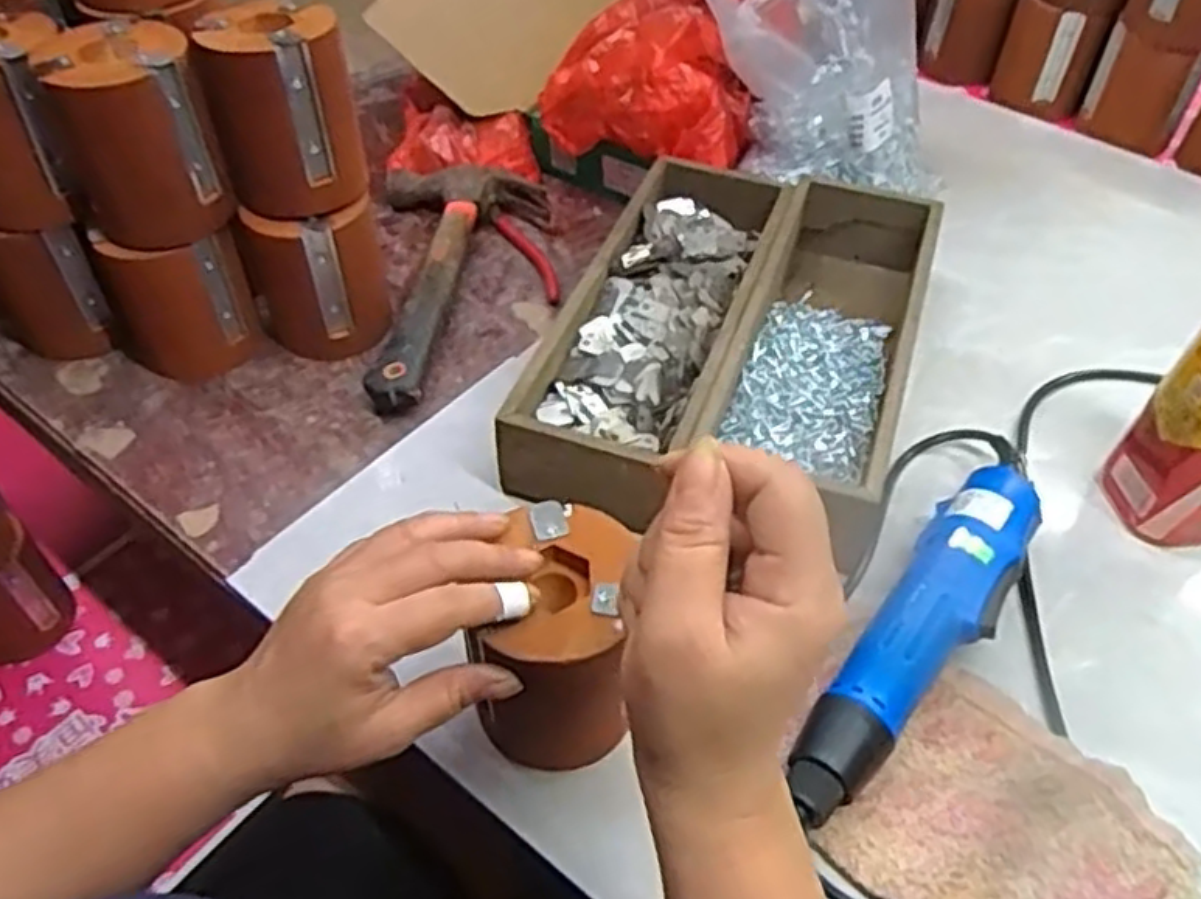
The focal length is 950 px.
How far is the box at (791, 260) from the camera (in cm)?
59.0
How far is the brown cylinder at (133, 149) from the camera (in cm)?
53.7
